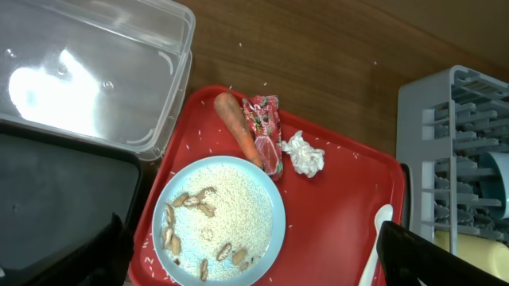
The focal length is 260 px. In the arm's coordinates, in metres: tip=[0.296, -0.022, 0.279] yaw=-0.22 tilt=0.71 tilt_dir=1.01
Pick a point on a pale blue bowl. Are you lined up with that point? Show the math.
Pale blue bowl: pixel (251, 274)
Spot straight below the gripper: (197, 207)
Error right in the image ~ 0.079 m
Error up in the image ~ -0.093 m
Image right, in the arm's axes = (cos(yaw), sin(yaw)) = (cos(-0.22), sin(-0.22)) = (0.976, -0.218)
Image up, in the arm's axes = (-sin(yaw), cos(yaw)) = (0.218, 0.976)
Move = error right * image right + error up * image up = 0.079 * (0.976, -0.218) + (-0.093) * (0.218, 0.976) = (0.057, -0.108) m
Target = tip + move = (0.296, -0.022) + (0.057, -0.108) = (0.353, -0.130) m
Distance to move = sqrt(0.057**2 + (-0.108)**2) = 0.122 m
Lined up (within 0.02 m)? 0.122 >= 0.02, so no
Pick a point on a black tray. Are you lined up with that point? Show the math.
Black tray: pixel (71, 179)
Spot straight below the gripper: (197, 207)
Error right in the image ~ -0.159 m
Error up in the image ~ 0.034 m
Image right, in the arm's axes = (cos(yaw), sin(yaw)) = (cos(-0.22), sin(-0.22)) = (0.976, -0.218)
Image up, in the arm's axes = (-sin(yaw), cos(yaw)) = (0.218, 0.976)
Move = error right * image right + error up * image up = -0.159 * (0.976, -0.218) + 0.034 * (0.218, 0.976) = (-0.148, 0.068) m
Target = tip + move = (0.296, -0.022) + (-0.148, 0.068) = (0.148, 0.046) m
Distance to move = sqrt((-0.148)**2 + 0.068**2) = 0.163 m
Lined up (within 0.02 m)? 0.163 >= 0.02, so no
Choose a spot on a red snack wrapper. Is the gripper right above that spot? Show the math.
Red snack wrapper: pixel (260, 106)
Spot straight below the gripper: (197, 207)
Error right in the image ~ 0.086 m
Error up in the image ~ 0.153 m
Image right, in the arm's axes = (cos(yaw), sin(yaw)) = (cos(-0.22), sin(-0.22)) = (0.976, -0.218)
Image up, in the arm's axes = (-sin(yaw), cos(yaw)) = (0.218, 0.976)
Move = error right * image right + error up * image up = 0.086 * (0.976, -0.218) + 0.153 * (0.218, 0.976) = (0.117, 0.131) m
Target = tip + move = (0.296, -0.022) + (0.117, 0.131) = (0.413, 0.109) m
Distance to move = sqrt(0.117**2 + 0.131**2) = 0.176 m
Lined up (within 0.02 m)? 0.176 >= 0.02, so no
